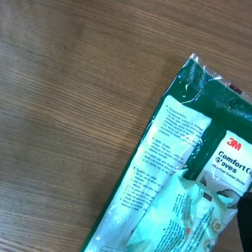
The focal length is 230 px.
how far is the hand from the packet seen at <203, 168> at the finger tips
161 millimeters
